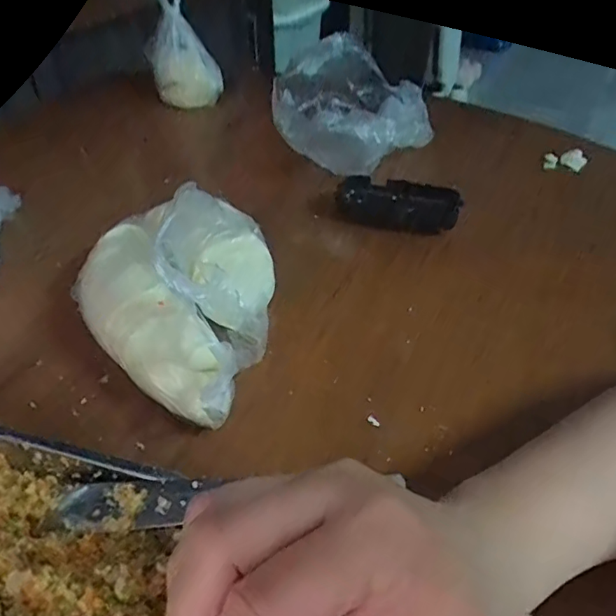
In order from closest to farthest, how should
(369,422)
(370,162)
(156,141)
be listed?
1. (369,422)
2. (370,162)
3. (156,141)

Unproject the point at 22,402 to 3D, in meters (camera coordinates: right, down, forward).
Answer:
(-0.179, 0.059, 0.339)

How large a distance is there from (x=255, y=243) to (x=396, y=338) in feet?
0.407

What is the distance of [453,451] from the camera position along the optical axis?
1.036 ft

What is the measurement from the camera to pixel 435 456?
0.316 m

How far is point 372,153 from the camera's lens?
509mm

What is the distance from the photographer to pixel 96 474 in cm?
26.7

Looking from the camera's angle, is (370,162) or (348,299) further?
(370,162)

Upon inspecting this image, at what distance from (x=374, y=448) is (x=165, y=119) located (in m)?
0.598

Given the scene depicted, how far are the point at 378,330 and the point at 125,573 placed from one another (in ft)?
0.785

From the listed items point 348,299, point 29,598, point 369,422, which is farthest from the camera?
point 348,299

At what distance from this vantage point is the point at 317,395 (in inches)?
13.76

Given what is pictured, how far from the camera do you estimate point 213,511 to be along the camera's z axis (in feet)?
0.520

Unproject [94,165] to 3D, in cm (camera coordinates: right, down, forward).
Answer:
(-32.7, -21.8, 82.5)

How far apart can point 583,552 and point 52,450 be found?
248 mm

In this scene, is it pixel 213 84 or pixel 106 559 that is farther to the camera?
pixel 213 84

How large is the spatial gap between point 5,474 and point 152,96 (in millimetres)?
592

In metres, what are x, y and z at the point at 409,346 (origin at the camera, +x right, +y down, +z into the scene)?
(0.072, 0.028, 0.384)

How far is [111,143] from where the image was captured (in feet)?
2.621

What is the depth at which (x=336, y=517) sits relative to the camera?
0.523ft

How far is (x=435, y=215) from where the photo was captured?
501 mm

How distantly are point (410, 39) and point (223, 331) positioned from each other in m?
0.602

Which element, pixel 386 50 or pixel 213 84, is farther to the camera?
pixel 386 50
